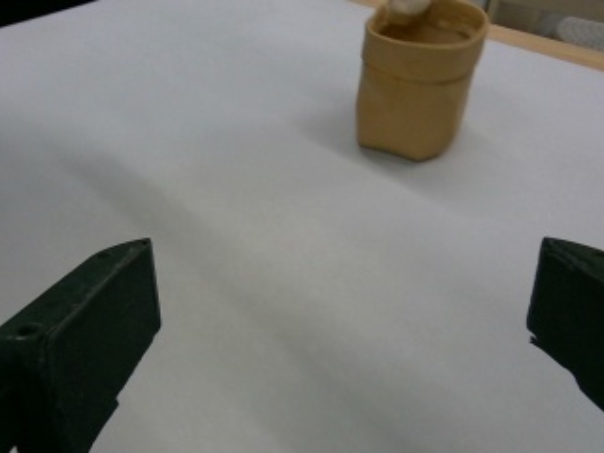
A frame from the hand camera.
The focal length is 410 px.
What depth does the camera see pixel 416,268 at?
20.3 centimetres.

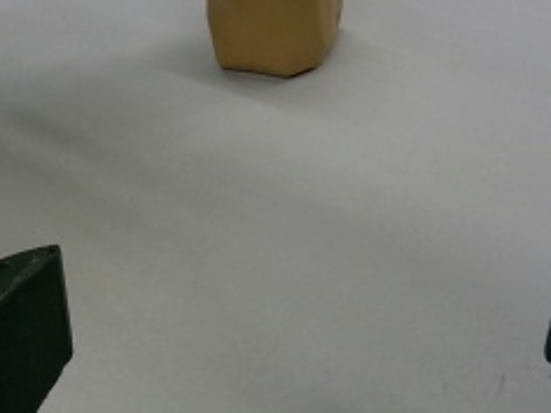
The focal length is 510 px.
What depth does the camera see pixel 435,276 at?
17.8 centimetres.

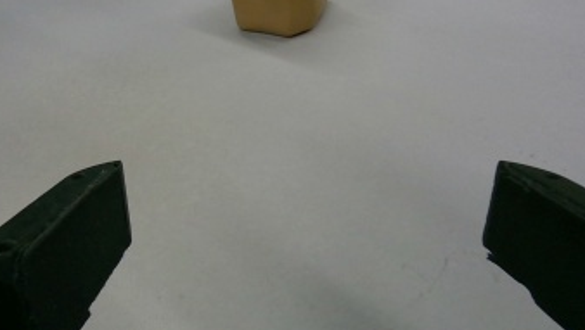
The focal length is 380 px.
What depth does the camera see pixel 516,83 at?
23.0 centimetres.

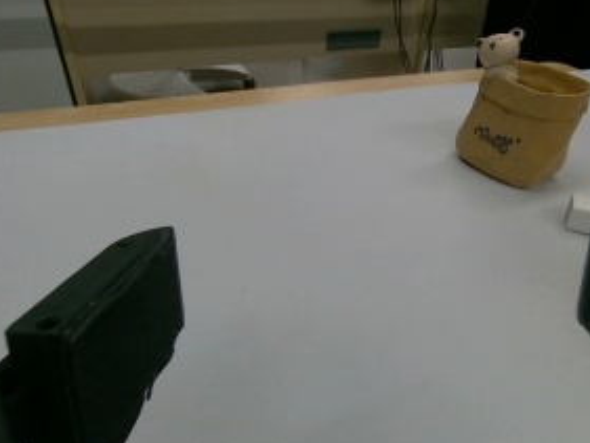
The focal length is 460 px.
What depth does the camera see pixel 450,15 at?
161.1 centimetres.

